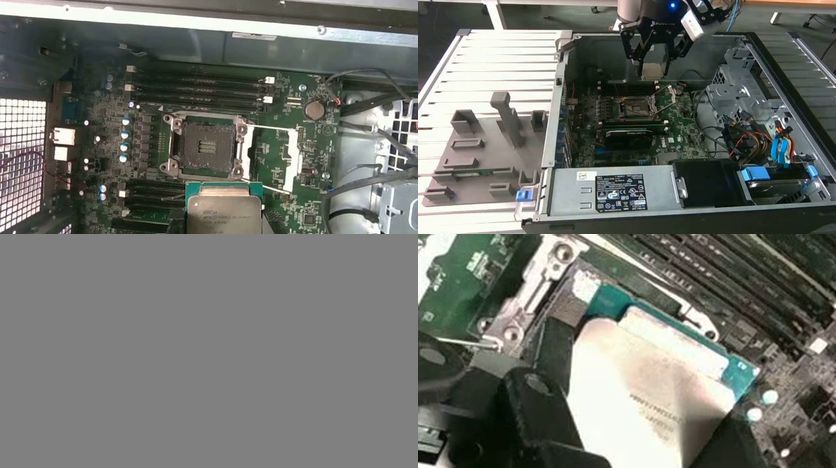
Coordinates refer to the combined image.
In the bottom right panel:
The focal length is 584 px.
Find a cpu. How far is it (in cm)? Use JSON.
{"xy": [648, 397], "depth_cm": 14.3}
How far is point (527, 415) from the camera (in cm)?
10.0
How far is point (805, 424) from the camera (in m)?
0.322
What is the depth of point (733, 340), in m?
0.295
